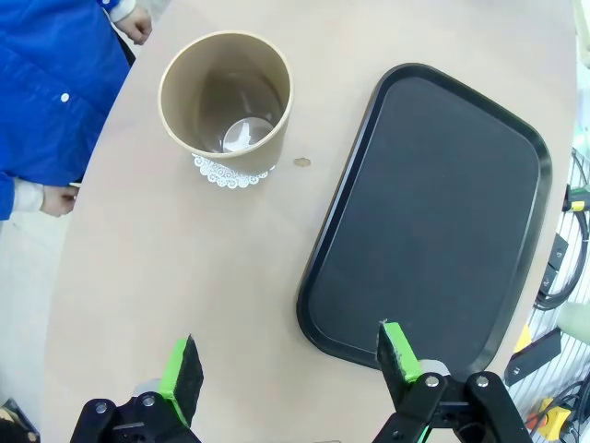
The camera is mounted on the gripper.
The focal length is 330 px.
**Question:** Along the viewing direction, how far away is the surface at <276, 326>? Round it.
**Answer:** 35 cm

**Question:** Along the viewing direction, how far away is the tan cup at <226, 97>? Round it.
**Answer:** 28 cm

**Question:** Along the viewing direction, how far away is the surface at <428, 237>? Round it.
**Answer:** 35 cm

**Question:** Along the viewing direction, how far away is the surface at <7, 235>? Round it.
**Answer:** 121 cm

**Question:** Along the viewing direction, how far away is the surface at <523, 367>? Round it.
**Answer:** 49 cm

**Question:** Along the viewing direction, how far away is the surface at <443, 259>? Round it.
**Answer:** 35 cm

